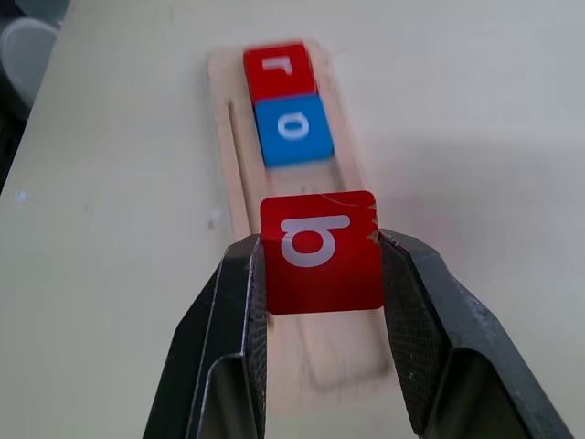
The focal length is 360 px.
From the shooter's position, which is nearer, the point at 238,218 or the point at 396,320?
the point at 396,320

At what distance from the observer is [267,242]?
0.100 metres

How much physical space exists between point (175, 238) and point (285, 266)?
6.8 cm

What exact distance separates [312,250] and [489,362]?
4.9 centimetres

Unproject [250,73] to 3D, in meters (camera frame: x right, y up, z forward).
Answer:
(-0.017, 0.068, 0.167)

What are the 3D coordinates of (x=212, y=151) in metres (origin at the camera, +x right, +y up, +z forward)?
(-0.034, 0.030, 0.161)

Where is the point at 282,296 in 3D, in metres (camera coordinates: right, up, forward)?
(-0.001, -0.021, 0.097)

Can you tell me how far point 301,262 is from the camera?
9.5 cm

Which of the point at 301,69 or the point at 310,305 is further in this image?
the point at 301,69

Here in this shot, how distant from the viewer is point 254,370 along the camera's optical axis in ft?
0.212

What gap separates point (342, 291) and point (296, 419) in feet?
0.193

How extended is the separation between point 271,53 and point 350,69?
3.9 centimetres

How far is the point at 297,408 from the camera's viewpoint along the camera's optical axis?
0.124 meters

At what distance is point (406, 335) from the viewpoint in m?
0.077

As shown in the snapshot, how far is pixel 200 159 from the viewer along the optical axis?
0.522ft

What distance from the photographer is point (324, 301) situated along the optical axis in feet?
0.309

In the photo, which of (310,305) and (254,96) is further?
(254,96)

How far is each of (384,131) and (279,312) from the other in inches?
4.03

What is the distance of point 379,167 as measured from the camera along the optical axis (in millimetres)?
157

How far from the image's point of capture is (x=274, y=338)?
0.132 meters

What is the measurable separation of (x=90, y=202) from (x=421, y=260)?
138mm
